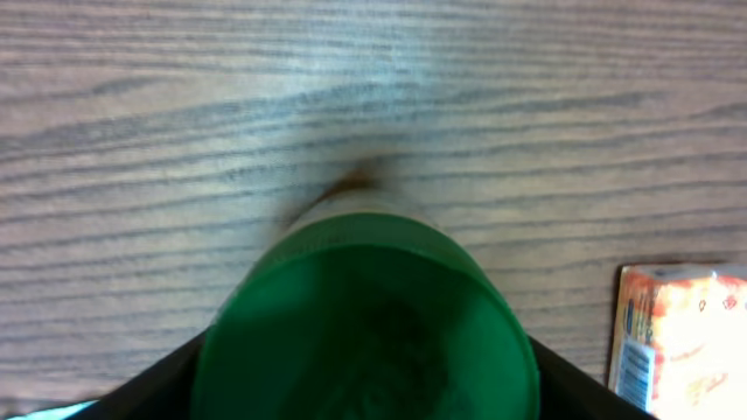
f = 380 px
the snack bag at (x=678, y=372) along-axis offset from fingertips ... 3.2 cm.
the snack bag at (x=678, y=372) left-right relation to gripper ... Right.
